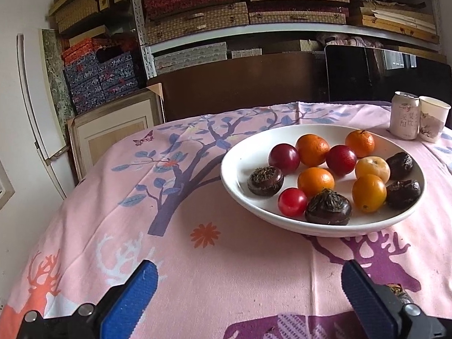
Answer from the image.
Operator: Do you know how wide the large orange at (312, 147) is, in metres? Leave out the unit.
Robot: 0.042
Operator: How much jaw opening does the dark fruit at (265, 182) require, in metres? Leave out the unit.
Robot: 0.040
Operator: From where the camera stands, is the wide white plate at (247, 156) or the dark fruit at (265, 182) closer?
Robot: dark fruit
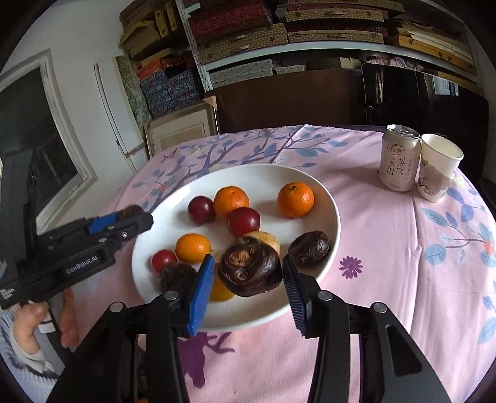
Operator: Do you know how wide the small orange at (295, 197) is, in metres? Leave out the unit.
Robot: 0.043
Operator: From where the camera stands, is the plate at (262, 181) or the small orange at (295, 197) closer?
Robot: small orange
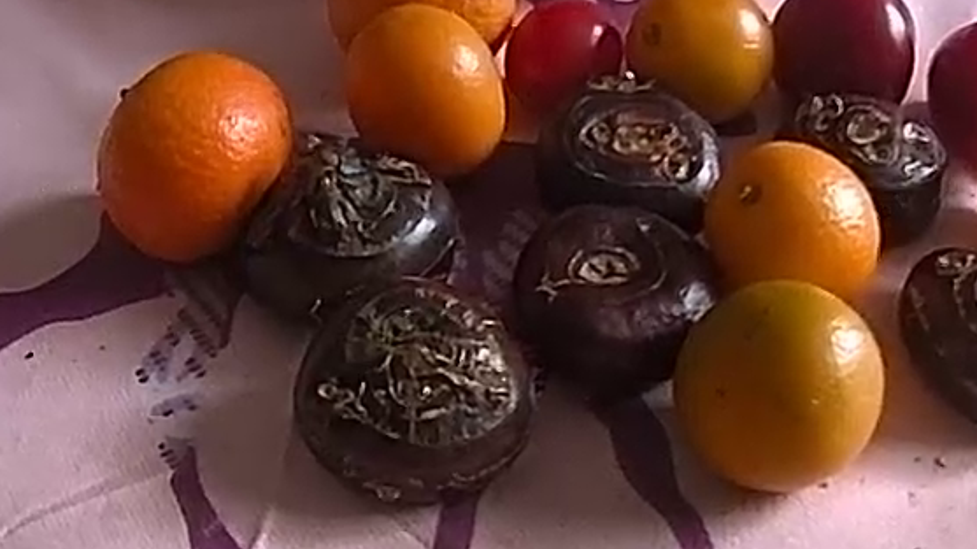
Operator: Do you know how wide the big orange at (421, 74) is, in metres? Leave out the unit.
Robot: 0.037
